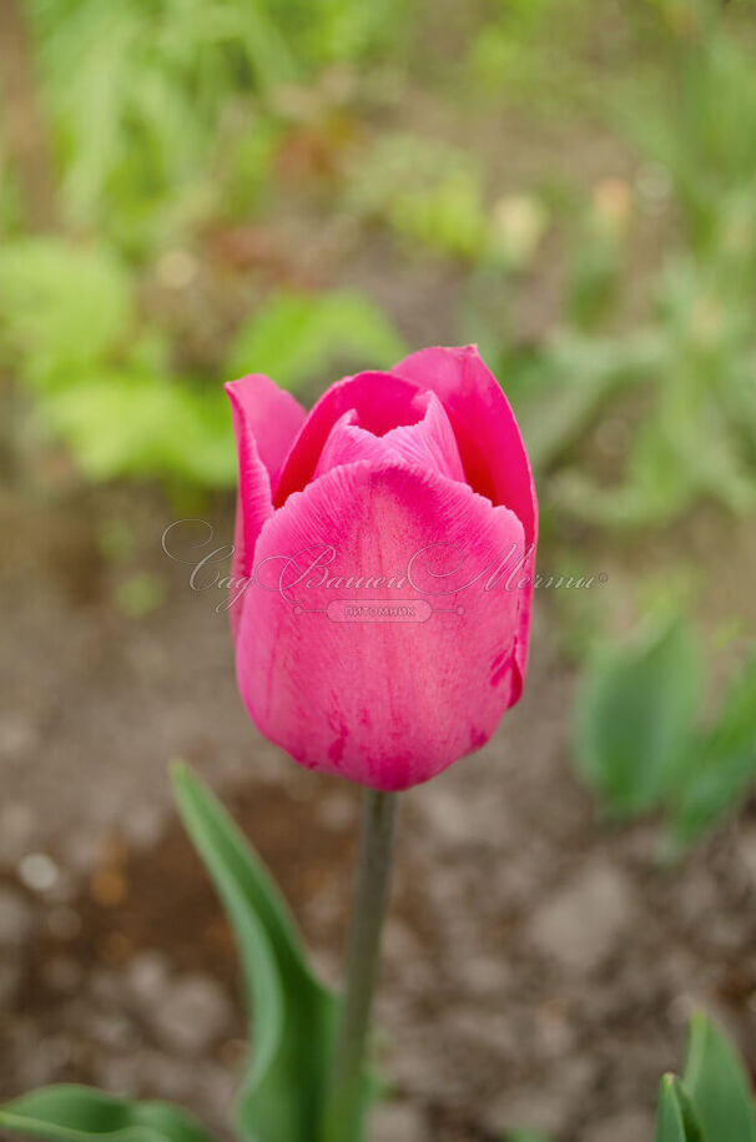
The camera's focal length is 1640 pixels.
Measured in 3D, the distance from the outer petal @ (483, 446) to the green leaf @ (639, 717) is 270 mm.
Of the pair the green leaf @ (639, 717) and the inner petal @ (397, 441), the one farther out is the green leaf.
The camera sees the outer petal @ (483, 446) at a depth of 250 mm.
